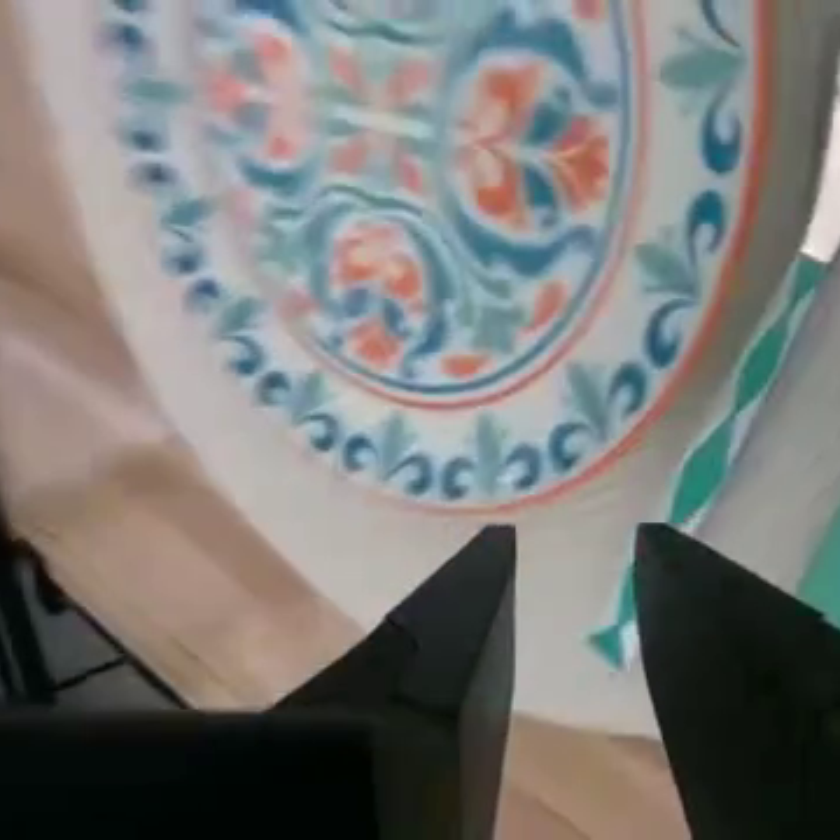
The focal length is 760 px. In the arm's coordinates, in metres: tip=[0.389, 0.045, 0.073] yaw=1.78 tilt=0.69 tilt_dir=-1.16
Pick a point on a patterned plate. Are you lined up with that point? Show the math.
Patterned plate: pixel (442, 176)
Spot straight below the gripper: (759, 395)
Offset right in the picture ≈ -0.085 m
Offset up in the picture ≈ 0.035 m
Picture right, in the arm's axes = (cos(yaw), sin(yaw)) = (cos(1.78), sin(1.78)) = (-0.208, 0.978)
Picture up, in the arm's axes = (-sin(yaw), cos(yaw)) = (-0.978, -0.208)
Move = offset right * picture right + offset up * picture up = -0.085 * (-0.208, 0.978) + 0.035 * (-0.978, -0.208) = (-0.017, -0.090) m
Goal = tip + move = (0.389, 0.045) + (-0.017, -0.090) = (0.372, -0.045) m
Distance to move = sqrt((-0.017)^2 + (-0.090)^2) = 0.092 m
Lined up (within 0.02 m)? 0.092 >= 0.02, so no
